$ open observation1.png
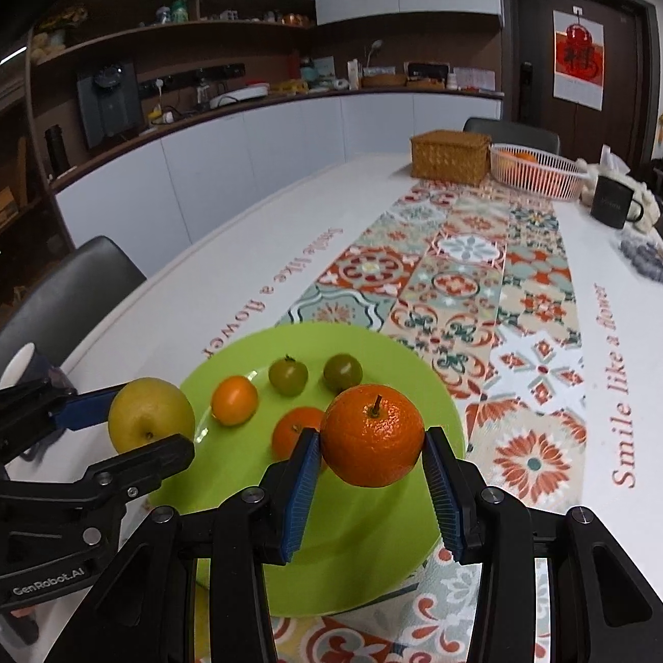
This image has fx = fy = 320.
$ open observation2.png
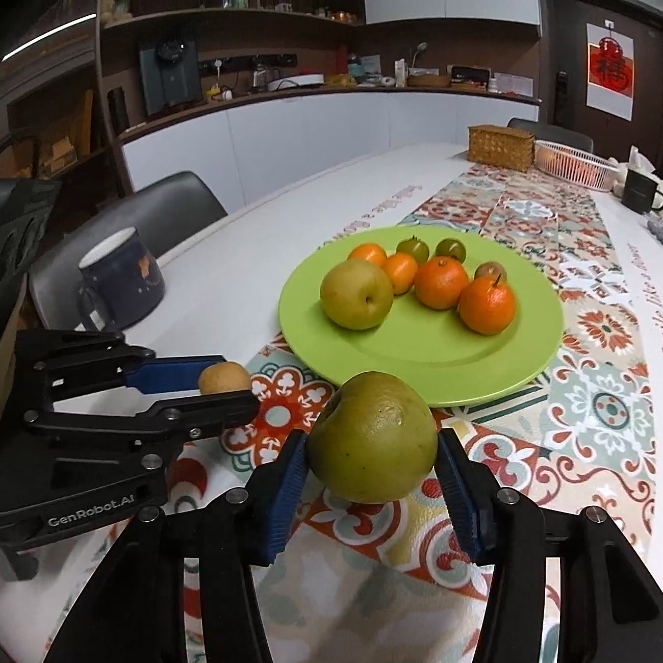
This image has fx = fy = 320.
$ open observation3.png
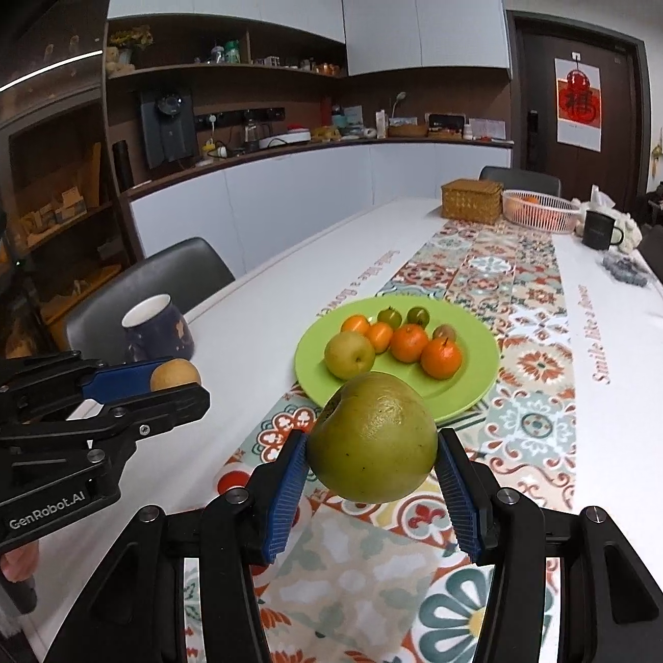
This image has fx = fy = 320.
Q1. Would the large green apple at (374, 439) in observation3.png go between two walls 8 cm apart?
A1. Yes.

